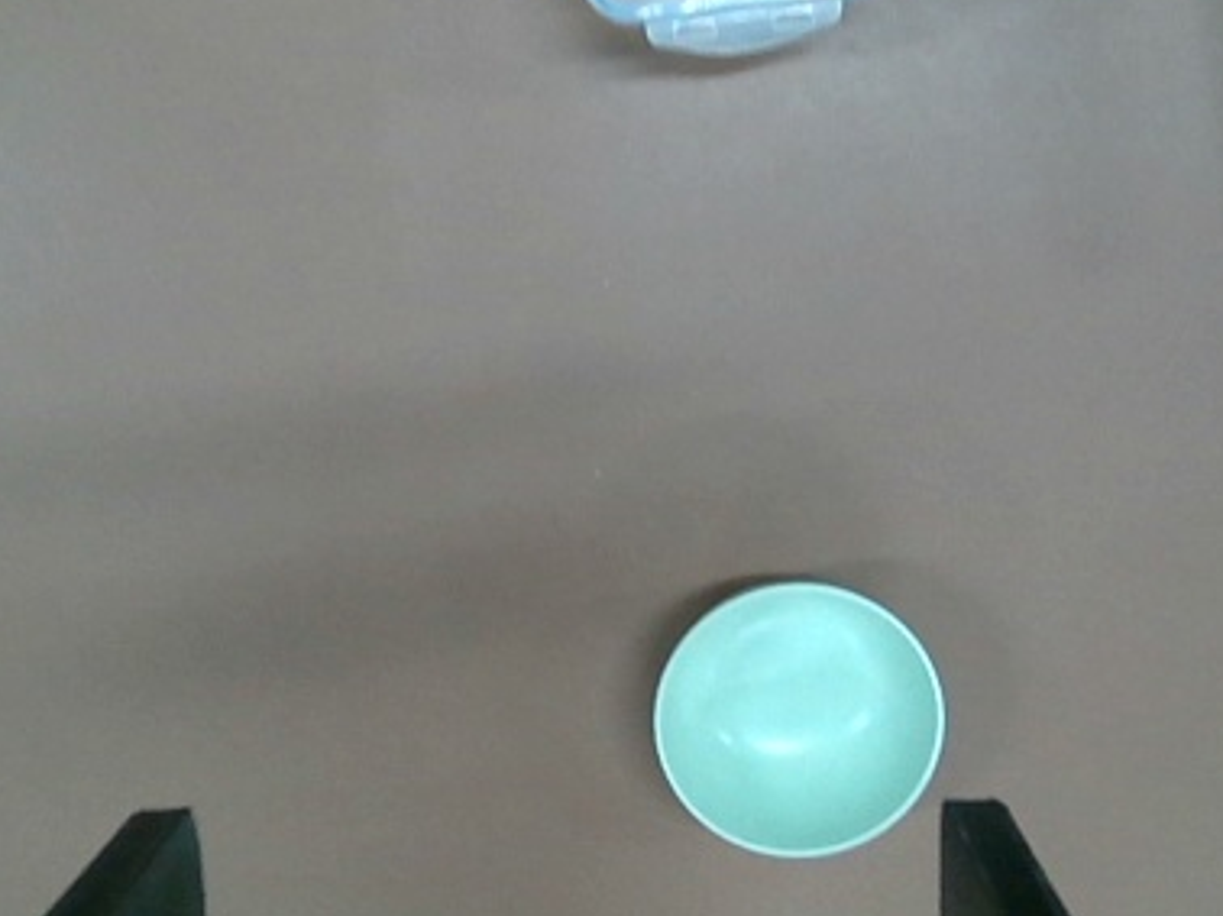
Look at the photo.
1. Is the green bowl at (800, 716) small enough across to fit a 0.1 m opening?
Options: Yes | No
No
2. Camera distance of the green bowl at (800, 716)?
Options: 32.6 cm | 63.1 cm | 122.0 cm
63.1 cm
